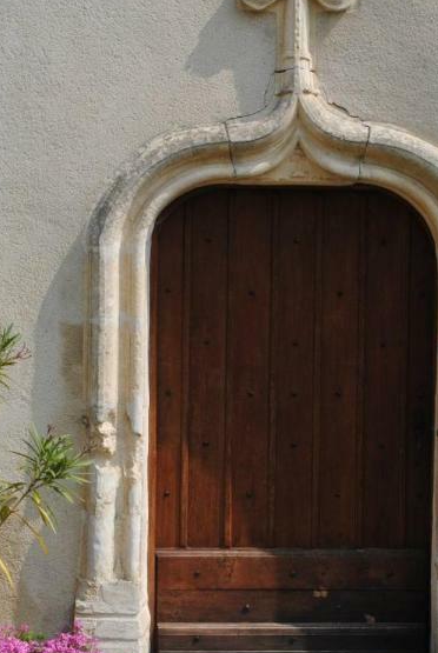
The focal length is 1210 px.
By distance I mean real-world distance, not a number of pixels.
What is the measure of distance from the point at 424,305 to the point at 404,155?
669mm

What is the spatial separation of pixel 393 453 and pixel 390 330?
20.8 inches

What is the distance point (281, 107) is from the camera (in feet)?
16.0

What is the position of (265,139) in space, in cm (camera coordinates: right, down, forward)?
(19, -75, 485)

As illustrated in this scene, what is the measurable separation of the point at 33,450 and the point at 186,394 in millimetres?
695

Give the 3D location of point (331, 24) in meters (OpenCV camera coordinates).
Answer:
(0.46, -1.23, 4.92)

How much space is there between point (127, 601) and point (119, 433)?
68cm

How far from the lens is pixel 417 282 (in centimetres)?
511

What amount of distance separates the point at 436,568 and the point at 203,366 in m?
1.28

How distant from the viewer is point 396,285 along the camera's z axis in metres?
5.11

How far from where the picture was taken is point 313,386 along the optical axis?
16.8 feet

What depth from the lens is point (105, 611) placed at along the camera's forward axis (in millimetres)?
4895

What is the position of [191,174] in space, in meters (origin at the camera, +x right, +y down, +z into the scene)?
(-0.11, -0.61, 4.90)

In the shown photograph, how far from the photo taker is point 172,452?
16.8ft

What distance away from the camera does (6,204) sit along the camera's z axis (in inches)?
194

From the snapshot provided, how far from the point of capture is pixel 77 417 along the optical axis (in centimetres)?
495

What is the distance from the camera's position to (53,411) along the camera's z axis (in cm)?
495

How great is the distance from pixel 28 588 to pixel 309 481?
1238mm
